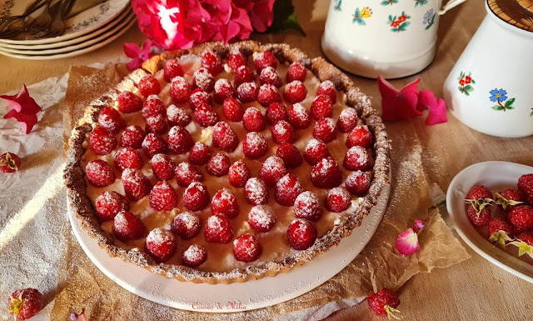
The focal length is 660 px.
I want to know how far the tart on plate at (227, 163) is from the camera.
529 millimetres
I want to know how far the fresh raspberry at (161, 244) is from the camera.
471 millimetres
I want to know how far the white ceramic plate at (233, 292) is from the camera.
482 millimetres
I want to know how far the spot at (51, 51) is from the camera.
658 millimetres
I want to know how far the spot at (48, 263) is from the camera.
525 millimetres
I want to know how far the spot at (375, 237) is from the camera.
529 millimetres
